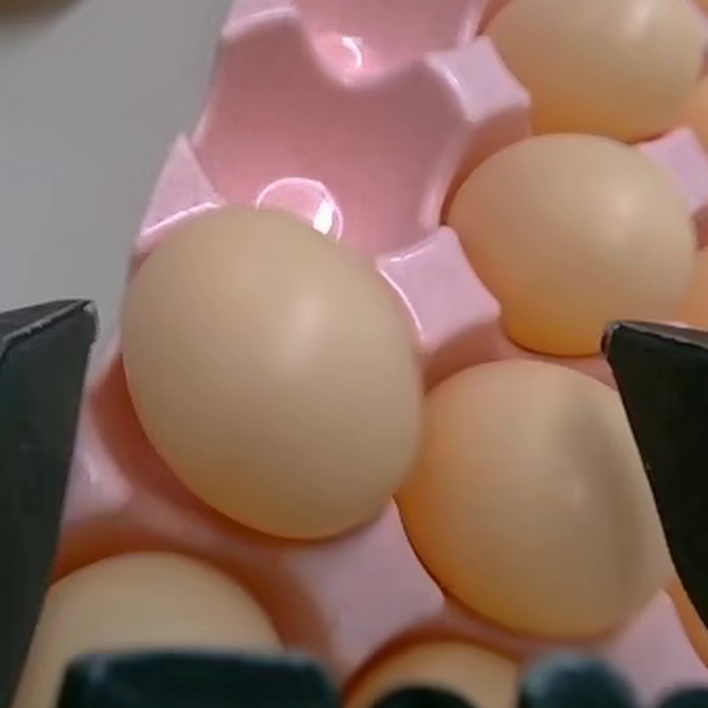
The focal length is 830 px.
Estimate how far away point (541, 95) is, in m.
0.156
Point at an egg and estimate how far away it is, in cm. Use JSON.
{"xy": [270, 368], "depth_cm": 10.1}
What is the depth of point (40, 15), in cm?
17.3
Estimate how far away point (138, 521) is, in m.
0.106
